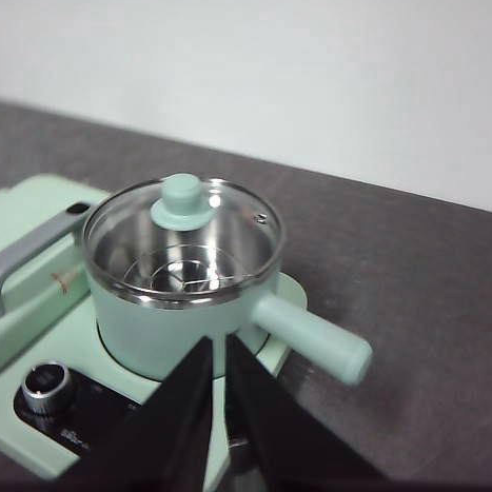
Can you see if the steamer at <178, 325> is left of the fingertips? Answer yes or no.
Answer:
Yes
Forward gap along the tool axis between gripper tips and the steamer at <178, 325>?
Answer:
Approximately 7 inches
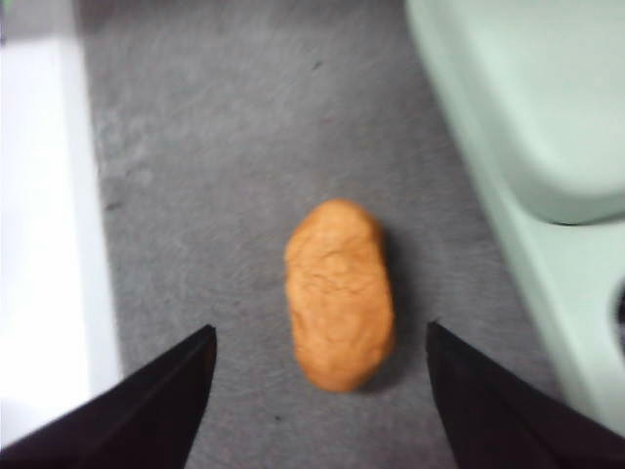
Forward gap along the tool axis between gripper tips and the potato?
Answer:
Approximately 3 inches
